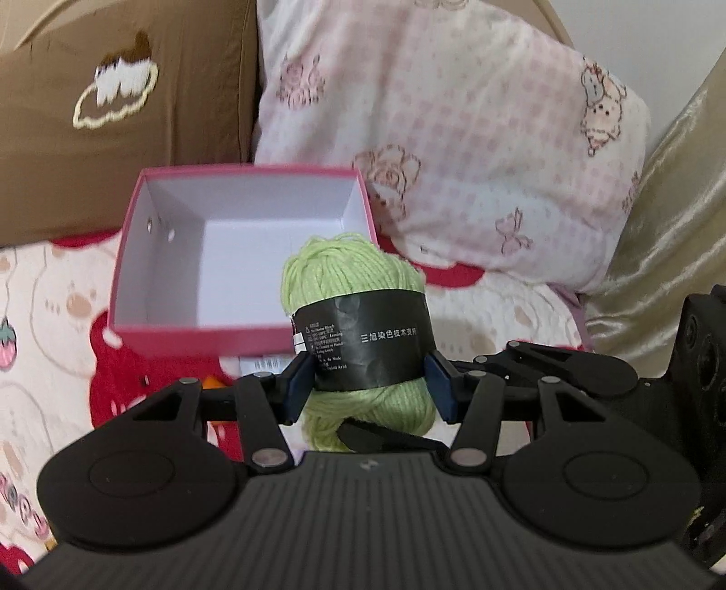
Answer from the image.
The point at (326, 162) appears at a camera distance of 0.427 m.
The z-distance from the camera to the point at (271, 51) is 0.344 m.
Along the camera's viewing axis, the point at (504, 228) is 0.489 m out.
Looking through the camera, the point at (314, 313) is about 0.143 m away.
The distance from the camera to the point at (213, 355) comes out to 0.343 m.
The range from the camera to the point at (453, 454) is 0.061 m.
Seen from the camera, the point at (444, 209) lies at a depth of 0.485 m.
